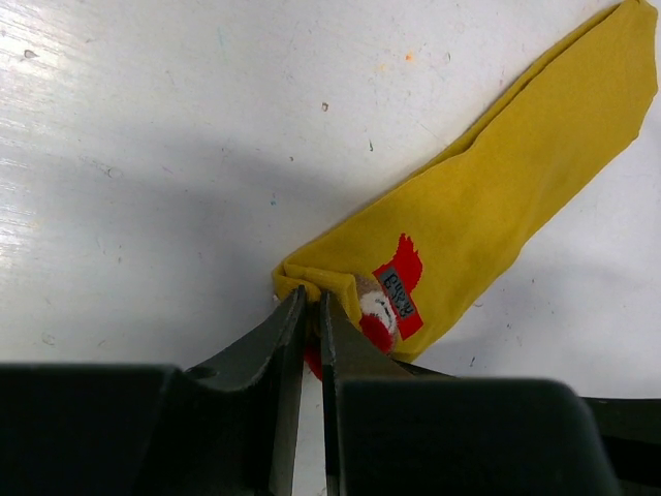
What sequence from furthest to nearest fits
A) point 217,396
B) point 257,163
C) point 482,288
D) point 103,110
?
1. point 482,288
2. point 257,163
3. point 103,110
4. point 217,396

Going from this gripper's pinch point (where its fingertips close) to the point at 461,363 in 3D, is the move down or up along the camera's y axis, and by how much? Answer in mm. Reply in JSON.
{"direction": "down", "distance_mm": 47}

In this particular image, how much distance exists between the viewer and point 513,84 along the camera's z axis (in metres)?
0.20

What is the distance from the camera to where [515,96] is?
191 mm

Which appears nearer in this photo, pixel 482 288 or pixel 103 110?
pixel 103 110

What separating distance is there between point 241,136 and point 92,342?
0.269ft

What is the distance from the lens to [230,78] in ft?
0.42

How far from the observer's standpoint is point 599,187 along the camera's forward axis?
26.0 centimetres

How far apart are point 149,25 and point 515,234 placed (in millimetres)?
187

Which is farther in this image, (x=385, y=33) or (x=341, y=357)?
(x=385, y=33)

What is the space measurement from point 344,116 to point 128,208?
0.08 metres

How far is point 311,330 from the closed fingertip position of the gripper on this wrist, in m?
0.01

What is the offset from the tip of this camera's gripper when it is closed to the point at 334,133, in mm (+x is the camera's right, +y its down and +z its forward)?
(8, -62, 3)

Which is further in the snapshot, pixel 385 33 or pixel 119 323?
pixel 385 33

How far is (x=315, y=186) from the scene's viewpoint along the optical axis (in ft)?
0.51

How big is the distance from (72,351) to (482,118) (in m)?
0.19

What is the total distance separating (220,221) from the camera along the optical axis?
0.14 metres

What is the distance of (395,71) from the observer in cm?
15.9

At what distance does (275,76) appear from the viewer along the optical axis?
136mm

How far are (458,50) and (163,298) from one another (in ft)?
0.51

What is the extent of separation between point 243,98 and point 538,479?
130mm

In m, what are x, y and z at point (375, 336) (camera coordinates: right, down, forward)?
(0.019, 0.035, 0.166)

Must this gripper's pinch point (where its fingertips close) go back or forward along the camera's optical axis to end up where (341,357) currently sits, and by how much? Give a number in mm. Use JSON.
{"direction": "back", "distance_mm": 64}

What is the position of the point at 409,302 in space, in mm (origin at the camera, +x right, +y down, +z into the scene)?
(35, 23, 178)

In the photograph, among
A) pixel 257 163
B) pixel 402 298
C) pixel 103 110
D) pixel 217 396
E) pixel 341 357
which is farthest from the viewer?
pixel 402 298

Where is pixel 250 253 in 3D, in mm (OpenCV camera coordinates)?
(-29, 1, 148)

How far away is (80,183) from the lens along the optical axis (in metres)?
0.12
